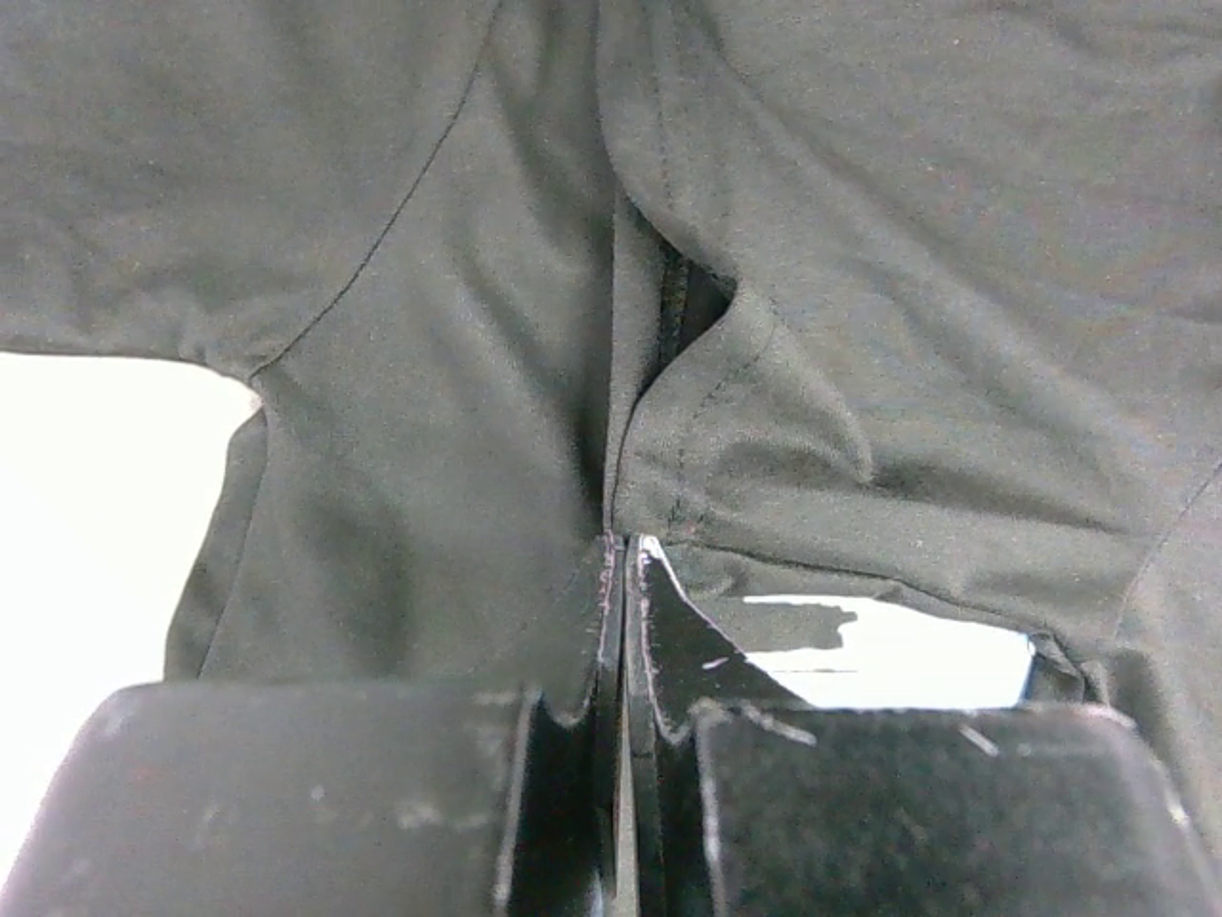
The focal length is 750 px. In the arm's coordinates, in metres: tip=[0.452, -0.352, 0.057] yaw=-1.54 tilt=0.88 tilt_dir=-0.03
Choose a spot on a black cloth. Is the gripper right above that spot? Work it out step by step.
Black cloth: pixel (405, 214)
Spot straight below the gripper: (617, 540)
Offset right in the picture: about -0.049 m
Offset up in the picture: about 0.076 m
Picture right, in the arm's axes = (cos(yaw), sin(yaw)) = (cos(-1.54), sin(-1.54)) = (0.031, -1.000)
Picture up, in the arm's axes = (-sin(yaw), cos(yaw)) = (1.000, 0.031)
Move = offset right * picture right + offset up * picture up = -0.049 * (0.031, -1.000) + 0.076 * (1.000, 0.031) = (0.074, 0.051) m
New position = tip + move = (0.452, -0.352) + (0.074, 0.051) = (0.526, -0.301) m
Distance to move = sqrt(0.074^2 + 0.051^2) = 0.090 m
Lined up (within 0.02 m)? 0.090 >= 0.02, so no
